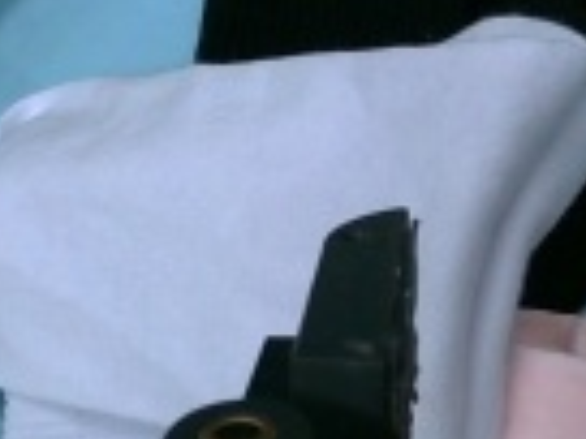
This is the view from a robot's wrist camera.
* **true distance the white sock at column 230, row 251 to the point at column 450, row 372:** 5.3 centimeters
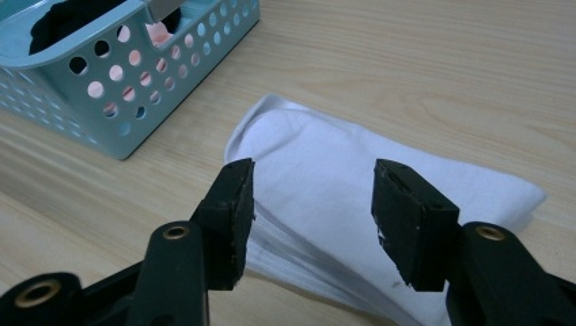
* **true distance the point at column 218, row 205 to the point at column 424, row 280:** 5.3 centimeters
